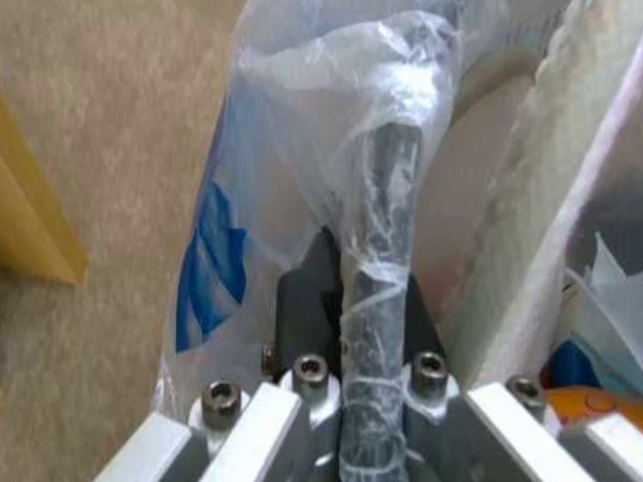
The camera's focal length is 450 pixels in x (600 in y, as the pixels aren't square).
Of the spot at (87, 216) and the spot at (62, 375), the lower depth value goes to the spot at (62, 375).
The camera sees the spot at (221, 220) at a depth of 5.2 inches.
Behind the spot at (58, 430), at a greater camera distance, sits the spot at (85, 87), by 5.9 inches.
Taking depth into account, the spot at (58, 430) and the spot at (221, 220) are 14.4 inches apart.
Looking through the camera, the spot at (135, 38) is about 23.1 inches away.
The distance from the camera to the spot at (38, 280) is 17.7 inches.
A straight line from the spot at (38, 280) to the spot at (85, 87) would be 7.9 inches long.
